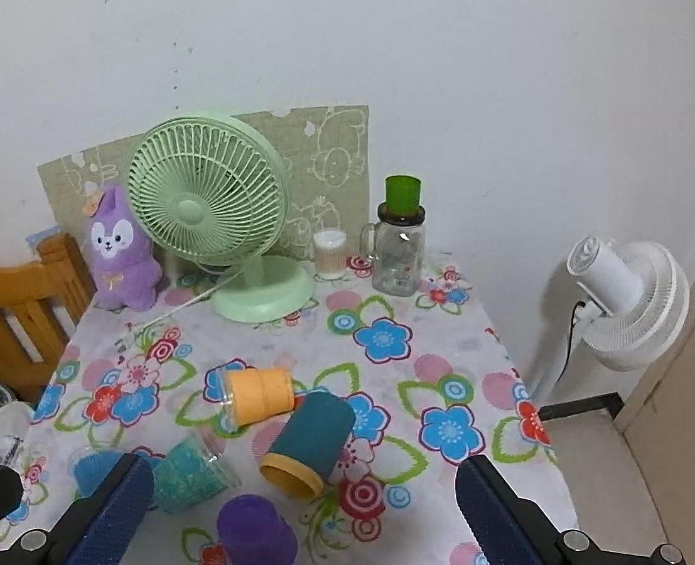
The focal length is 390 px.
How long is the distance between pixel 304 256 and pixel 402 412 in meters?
0.387

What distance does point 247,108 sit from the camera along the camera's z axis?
56.8 centimetres

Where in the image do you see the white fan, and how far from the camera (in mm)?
[633, 304], 623 mm

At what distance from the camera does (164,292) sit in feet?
2.163

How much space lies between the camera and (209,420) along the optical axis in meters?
0.431

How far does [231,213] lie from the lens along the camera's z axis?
431 mm

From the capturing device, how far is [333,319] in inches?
23.06

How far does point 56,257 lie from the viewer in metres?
0.583

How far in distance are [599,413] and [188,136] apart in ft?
5.320

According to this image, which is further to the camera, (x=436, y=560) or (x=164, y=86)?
(x=164, y=86)

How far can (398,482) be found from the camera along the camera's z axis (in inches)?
14.42

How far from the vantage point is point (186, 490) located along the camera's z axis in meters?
0.308

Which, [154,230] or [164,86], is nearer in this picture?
[154,230]

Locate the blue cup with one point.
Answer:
(96, 471)

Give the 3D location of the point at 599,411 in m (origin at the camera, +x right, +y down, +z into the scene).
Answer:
(1.048, 0.462, 1.268)

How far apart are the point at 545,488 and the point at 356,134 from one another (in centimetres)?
58.1

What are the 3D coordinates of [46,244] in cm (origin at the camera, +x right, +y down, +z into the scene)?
(-55.6, -10.0, 56.7)

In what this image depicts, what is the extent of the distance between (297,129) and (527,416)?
0.544 m

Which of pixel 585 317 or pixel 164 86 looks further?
pixel 585 317
